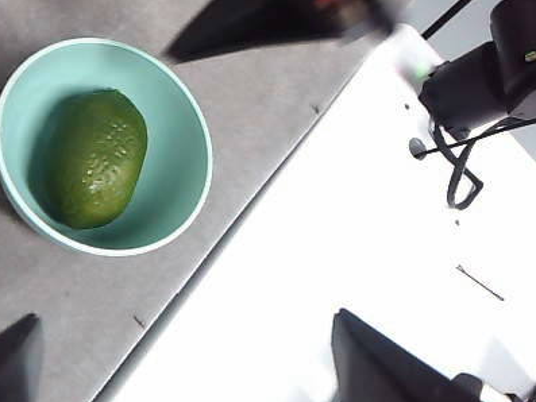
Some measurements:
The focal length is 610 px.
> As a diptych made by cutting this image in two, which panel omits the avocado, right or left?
right
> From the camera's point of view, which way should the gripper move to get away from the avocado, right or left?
right
